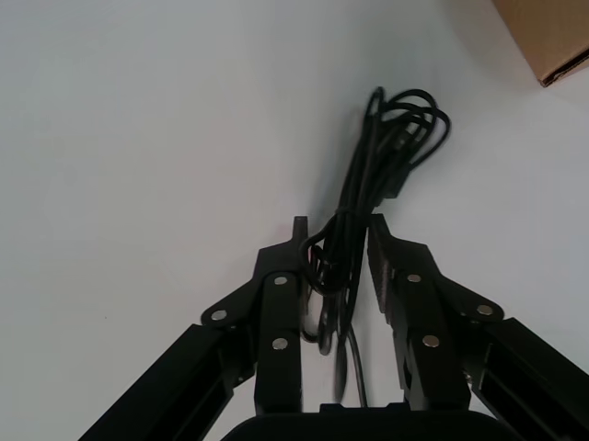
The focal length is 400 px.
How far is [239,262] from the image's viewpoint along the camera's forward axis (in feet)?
0.600

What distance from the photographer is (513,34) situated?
0.671 feet

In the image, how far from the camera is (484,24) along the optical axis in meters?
0.209

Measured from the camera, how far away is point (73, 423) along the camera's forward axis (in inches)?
6.65

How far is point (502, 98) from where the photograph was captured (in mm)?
204

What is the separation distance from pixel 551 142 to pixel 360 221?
0.129 m

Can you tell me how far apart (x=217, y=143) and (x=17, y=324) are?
4.52 inches

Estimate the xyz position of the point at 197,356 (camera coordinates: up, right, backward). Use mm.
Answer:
(-29, -20, -85)

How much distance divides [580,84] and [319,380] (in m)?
0.206

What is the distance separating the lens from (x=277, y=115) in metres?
0.194

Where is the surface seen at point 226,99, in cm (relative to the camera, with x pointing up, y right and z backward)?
(5.7, -3.2, -19.3)

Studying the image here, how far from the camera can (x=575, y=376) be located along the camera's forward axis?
0.074m

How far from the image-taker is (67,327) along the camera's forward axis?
0.174m

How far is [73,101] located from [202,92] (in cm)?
5.8

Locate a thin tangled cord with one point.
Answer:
(390, 138)
